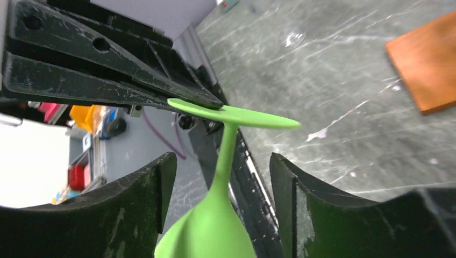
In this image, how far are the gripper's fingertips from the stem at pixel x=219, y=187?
2 cm

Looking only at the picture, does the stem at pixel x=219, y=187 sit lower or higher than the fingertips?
lower

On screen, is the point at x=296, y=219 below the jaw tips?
yes

